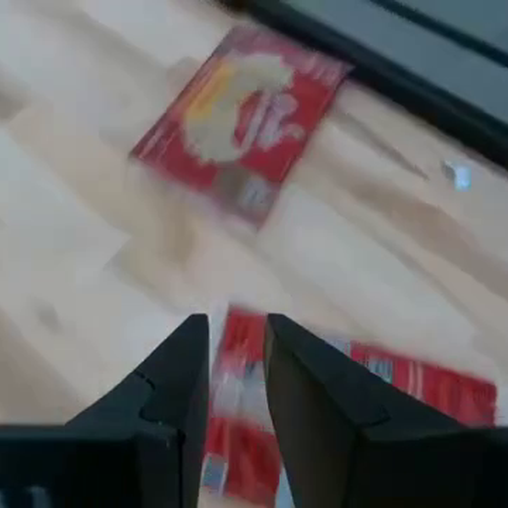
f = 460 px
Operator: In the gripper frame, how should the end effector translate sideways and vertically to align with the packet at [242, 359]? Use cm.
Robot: 1.6 centimeters right and 9.4 centimeters down.
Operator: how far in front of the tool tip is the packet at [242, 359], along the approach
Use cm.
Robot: Approximately 13.5 centimeters.
